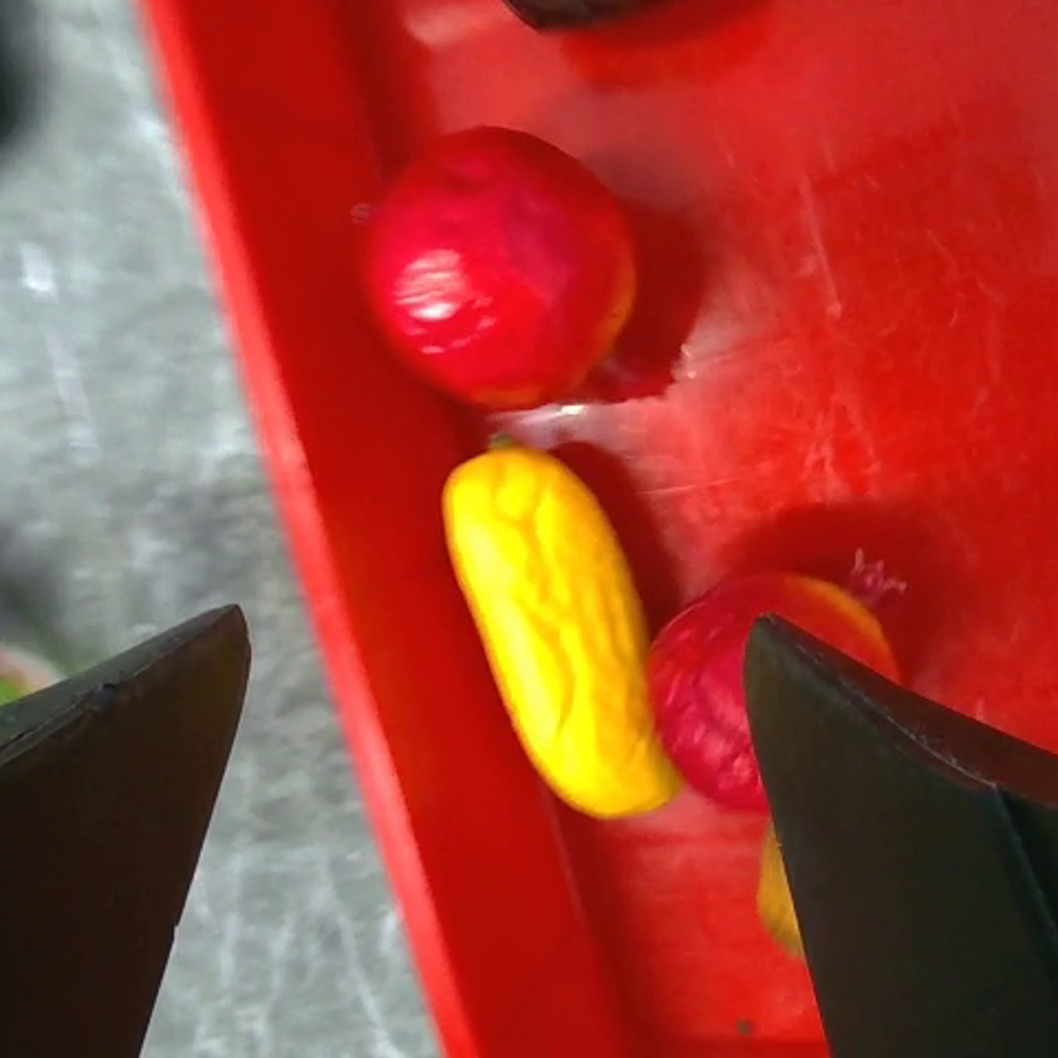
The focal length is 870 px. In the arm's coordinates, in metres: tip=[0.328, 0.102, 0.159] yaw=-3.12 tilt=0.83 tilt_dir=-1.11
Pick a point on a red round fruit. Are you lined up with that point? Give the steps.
Red round fruit: pixel (499, 254)
Where the gripper would land, going straight down: (692, 526)
Error right in the picture ≈ -0.031 m
Error up in the picture ≈ 0.075 m
Picture right, in the arm's axes = (cos(yaw), sin(yaw)) = (cos(-3.12), sin(-3.12)) = (-1.000, -0.022)
Picture up, in the arm's axes = (-sin(yaw), cos(yaw)) = (0.022, -1.000)
Move = error right × picture right + error up × picture up = -0.031 × (-1.000, -0.022) + 0.075 × (0.022, -1.000) = (0.033, -0.074) m
Goal = tip + move = (0.328, 0.102) + (0.033, -0.074) = (0.361, 0.028) m
Distance to move = √(0.033² + (-0.074)²) = 0.081 m
Lined up (within 0.02 m)? 0.081 ≥ 0.02, so no
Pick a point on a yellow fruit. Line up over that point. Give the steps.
Yellow fruit: pixel (538, 560)
Where the gripper would land, going straight down: (692, 526)
Error right in the picture ≈ -0.034 m
Error up in the picture ≈ -0.006 m
Picture right, in the arm's axes = (cos(yaw), sin(yaw)) = (cos(-3.12), sin(-3.12)) = (-1.000, -0.022)
Picture up, in the arm's axes = (-sin(yaw), cos(yaw)) = (0.022, -1.000)
Move = error right × picture right + error up × picture up = -0.034 × (-1.000, -0.022) + (-0.006) × (0.022, -1.000) = (0.034, 0.007) m
Goal = tip + move = (0.328, 0.102) + (0.034, 0.007) = (0.362, 0.109) m
Distance to move = √(0.034² + 0.007²) = 0.035 m
Lined up already (within 0.02 m)? 0.035 ≥ 0.02, so no
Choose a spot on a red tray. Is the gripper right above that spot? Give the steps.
Red tray: pixel (922, 214)
Where the gripper would land, going straight down: (692, 526)
Error right in the picture ≈ 0.061 m
Error up in the picture ≈ 0.090 m
Picture right, in the arm's axes = (cos(yaw), sin(yaw)) = (cos(-3.12), sin(-3.12)) = (-1.000, -0.022)
Picture up, in the arm's axes = (-sin(yaw), cos(yaw)) = (0.022, -1.000)
Move = error right × picture right + error up × picture up = 0.061 × (-1.000, -0.022) + 0.090 × (0.022, -1.000) = (-0.059, -0.091) m
Goal = tip + move = (0.328, 0.102) + (-0.059, -0.091) = (0.269, 0.011) m
Distance to move = √((-0.059)² + (-0.091)²) = 0.108 m
Lined up (within 0.02 m)? 0.108 ≥ 0.02, so no
